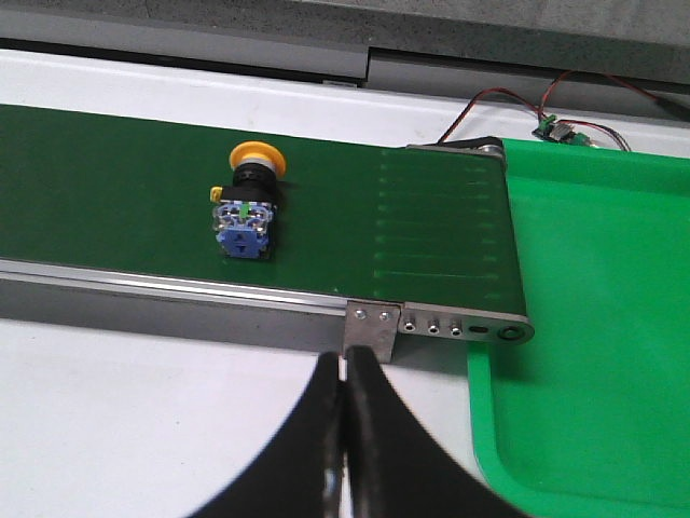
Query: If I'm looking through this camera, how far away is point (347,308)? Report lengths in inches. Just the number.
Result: 12.6
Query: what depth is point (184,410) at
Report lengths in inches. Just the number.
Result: 13.3
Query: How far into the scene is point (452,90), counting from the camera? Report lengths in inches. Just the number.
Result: 22.7
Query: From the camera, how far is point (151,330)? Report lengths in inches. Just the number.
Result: 14.5
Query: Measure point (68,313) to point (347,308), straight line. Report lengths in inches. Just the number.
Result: 7.7
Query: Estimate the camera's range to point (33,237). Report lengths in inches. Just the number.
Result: 13.0
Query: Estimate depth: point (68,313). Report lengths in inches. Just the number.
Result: 14.3
